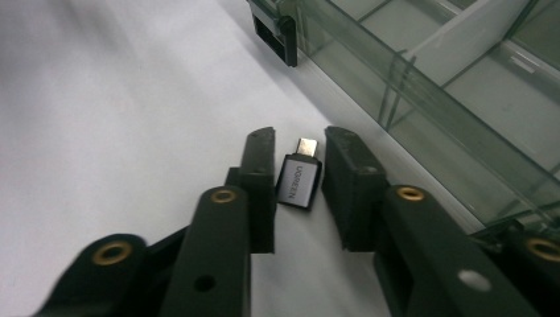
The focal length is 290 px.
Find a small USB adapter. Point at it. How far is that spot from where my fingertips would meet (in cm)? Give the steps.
Where the fingertips would meet: pixel (302, 175), depth ≈ 11.2 cm
Small USB adapter: pixel (300, 173), depth ≈ 10.2 cm
Ahead = object depth - fingertip depth = 10.2 - 11.2 = -1.0 cm
Right of the fingertips ≈ -0.1 cm
Down from the fingertips ≈ -0.1 cm
Distance = √(ahead² + right² + down²) = √((-1.0)² + (-0.1)² + (-0.1)²) = 1.0 cm
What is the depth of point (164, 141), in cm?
12.8
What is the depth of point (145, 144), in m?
0.129
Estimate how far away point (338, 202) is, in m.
0.086
